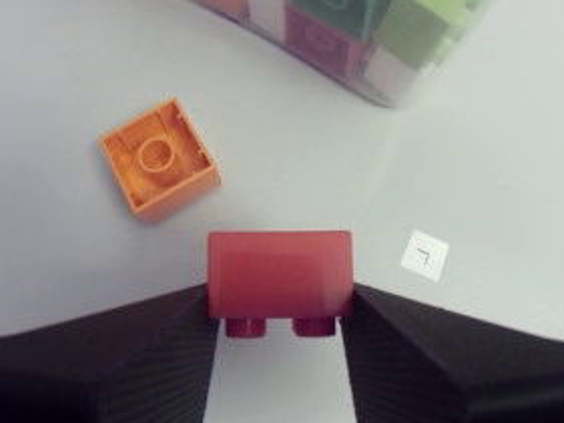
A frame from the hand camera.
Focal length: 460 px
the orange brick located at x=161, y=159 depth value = 15.8 centimeters
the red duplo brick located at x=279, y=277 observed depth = 9.5 centimeters
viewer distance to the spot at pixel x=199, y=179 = 14.9 centimeters
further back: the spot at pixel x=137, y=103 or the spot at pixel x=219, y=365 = the spot at pixel x=137, y=103
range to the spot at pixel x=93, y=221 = 16.6 centimeters
